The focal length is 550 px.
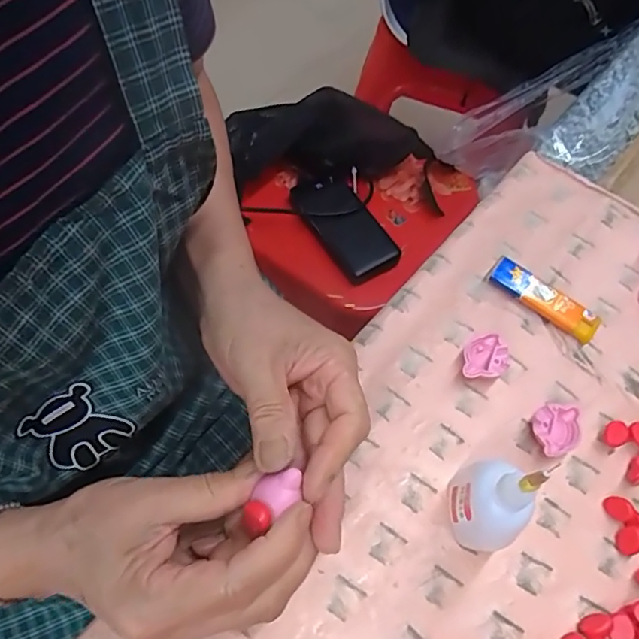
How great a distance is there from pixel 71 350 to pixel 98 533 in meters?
0.086

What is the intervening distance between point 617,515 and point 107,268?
0.315 metres

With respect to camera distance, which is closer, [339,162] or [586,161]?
[586,161]

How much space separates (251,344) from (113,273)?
0.076 metres

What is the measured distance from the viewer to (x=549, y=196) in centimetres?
43.9

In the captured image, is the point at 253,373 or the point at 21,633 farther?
the point at 21,633

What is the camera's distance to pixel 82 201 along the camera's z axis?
23.4 centimetres

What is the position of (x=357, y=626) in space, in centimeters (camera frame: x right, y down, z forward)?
(2.0, 16.3, 29.1)

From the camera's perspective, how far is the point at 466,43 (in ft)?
2.844

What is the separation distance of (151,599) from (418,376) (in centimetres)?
20.2

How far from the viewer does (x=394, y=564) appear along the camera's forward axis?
1.003 feet

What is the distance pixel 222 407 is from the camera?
1.365 ft

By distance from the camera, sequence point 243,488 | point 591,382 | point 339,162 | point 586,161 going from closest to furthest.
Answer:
point 243,488 < point 591,382 < point 586,161 < point 339,162

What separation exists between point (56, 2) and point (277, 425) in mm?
196

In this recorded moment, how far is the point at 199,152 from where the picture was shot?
0.276 metres

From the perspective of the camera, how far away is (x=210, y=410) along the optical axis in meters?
0.413

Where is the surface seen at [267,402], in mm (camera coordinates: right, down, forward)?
(-26, 41, 274)

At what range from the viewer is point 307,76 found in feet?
6.107

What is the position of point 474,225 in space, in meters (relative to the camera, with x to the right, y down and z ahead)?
(0.118, -0.072, 0.417)

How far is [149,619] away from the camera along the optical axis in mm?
224

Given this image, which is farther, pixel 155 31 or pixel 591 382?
pixel 591 382

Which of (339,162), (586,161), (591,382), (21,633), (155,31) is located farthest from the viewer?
(339,162)

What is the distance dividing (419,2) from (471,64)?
0.168 metres
